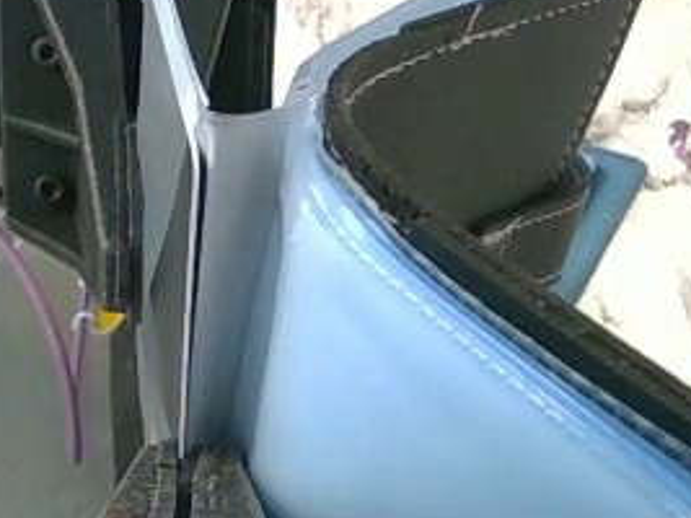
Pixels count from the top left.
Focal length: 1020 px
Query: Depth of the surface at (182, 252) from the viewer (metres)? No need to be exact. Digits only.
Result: 0.13
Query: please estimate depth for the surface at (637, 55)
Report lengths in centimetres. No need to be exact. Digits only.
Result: 38
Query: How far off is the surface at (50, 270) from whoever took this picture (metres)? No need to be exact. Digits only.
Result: 0.84
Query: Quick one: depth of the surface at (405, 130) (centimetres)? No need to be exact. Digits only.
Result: 14
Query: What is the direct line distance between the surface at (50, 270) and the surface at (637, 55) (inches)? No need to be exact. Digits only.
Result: 23
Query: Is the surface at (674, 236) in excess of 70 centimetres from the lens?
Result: Nope.
